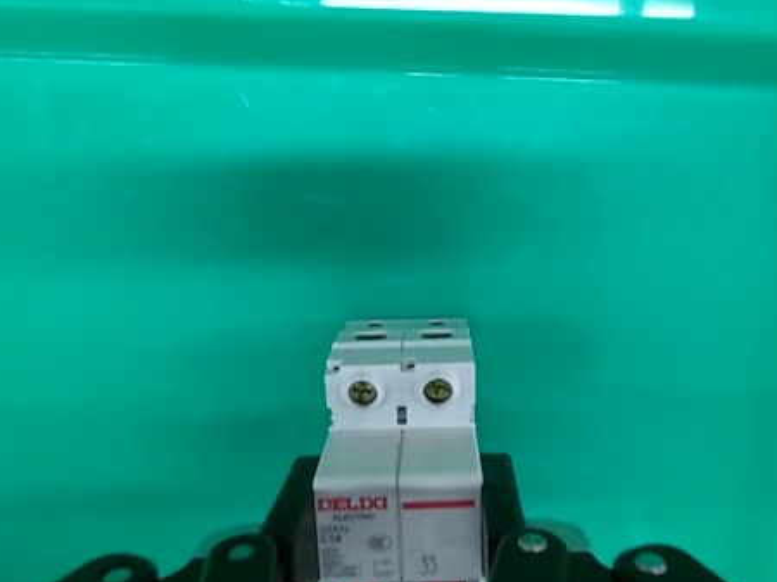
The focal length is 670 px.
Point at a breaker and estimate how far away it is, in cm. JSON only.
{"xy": [397, 482], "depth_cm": 14.2}
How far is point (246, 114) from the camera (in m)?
0.184
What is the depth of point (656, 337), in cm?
19.9
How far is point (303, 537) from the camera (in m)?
0.131
